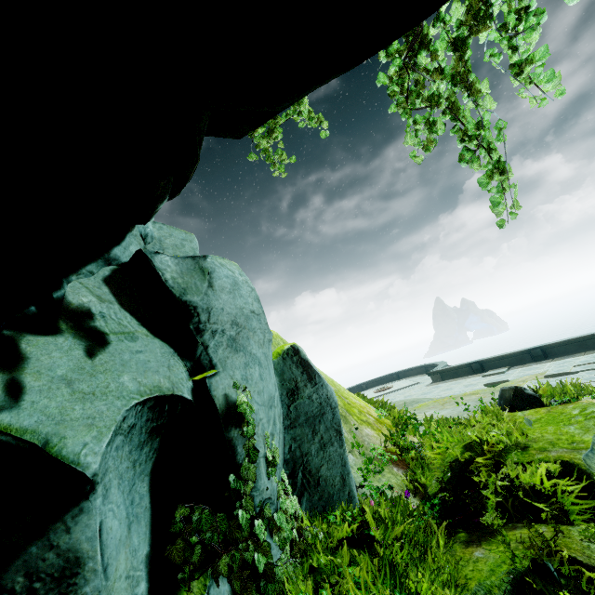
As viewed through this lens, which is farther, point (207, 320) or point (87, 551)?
point (207, 320)

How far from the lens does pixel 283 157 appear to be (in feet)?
15.9

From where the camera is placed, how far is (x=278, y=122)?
486 cm

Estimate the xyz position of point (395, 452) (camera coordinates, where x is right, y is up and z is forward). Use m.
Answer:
(2.12, -3.35, 6.45)

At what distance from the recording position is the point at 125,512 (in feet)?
8.54

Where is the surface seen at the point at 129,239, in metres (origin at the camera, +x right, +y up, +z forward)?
(-2.40, 0.83, 4.25)

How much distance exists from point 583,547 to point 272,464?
10.7ft

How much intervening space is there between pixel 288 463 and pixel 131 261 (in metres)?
3.64

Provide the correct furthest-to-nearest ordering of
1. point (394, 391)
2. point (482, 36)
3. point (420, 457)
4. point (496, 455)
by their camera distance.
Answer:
point (394, 391) → point (420, 457) → point (496, 455) → point (482, 36)

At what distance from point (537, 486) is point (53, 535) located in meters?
4.41

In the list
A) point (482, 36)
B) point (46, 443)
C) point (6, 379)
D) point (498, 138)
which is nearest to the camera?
point (46, 443)

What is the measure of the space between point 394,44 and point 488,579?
6246mm

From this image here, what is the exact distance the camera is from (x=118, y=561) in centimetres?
235

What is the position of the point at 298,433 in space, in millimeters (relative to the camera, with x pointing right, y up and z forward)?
(22, -2139, 4672)

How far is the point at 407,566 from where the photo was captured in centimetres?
315

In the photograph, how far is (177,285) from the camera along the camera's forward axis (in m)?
3.94

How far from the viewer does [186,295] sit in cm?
391

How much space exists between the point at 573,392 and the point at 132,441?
25.5 ft

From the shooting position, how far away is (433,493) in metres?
4.68

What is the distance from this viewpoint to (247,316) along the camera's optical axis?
4.63m

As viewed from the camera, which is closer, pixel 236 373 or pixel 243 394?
pixel 243 394

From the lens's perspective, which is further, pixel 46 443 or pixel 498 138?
pixel 498 138

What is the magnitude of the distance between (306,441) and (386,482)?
6.20ft
